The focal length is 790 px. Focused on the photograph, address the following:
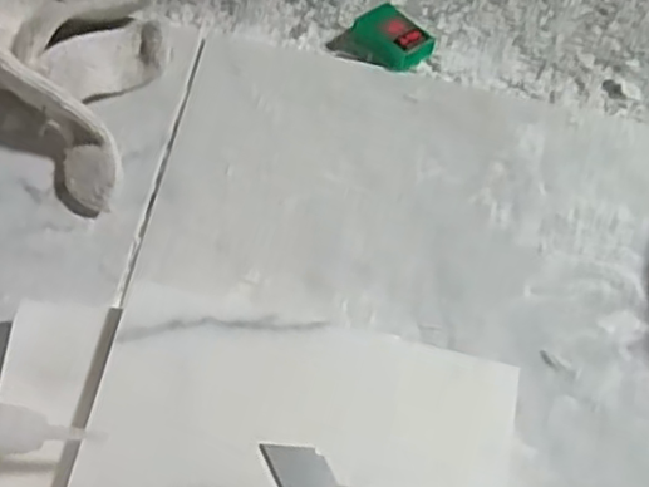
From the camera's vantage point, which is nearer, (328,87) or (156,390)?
(156,390)

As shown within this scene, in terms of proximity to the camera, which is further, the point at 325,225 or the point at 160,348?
the point at 325,225

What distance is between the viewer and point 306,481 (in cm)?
25.7

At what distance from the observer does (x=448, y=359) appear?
0.307 m

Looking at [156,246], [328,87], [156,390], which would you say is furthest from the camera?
[328,87]

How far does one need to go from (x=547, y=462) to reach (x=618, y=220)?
0.379 feet

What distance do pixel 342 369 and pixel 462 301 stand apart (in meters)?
0.074

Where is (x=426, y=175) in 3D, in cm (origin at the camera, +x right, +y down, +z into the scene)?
(4.7, -3.2, 36.9)

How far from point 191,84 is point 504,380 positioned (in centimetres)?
19.7

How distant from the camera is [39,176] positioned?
352 millimetres

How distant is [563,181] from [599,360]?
3.30 inches

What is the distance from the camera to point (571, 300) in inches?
13.92

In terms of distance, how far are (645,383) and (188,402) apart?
19.1cm

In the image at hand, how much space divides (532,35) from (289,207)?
0.544ft

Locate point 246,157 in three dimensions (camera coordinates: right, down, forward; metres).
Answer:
(-0.036, -0.040, 0.365)

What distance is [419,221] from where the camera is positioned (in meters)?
0.361

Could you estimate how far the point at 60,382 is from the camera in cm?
30.1

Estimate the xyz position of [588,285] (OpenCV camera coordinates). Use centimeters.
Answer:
(11.5, 1.8, 35.6)

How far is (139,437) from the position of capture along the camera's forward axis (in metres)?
0.287

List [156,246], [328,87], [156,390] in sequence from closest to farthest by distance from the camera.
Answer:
[156,390] → [156,246] → [328,87]

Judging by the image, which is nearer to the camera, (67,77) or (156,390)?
(156,390)

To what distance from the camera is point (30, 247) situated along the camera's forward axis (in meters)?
0.340

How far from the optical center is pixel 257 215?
1.171 feet
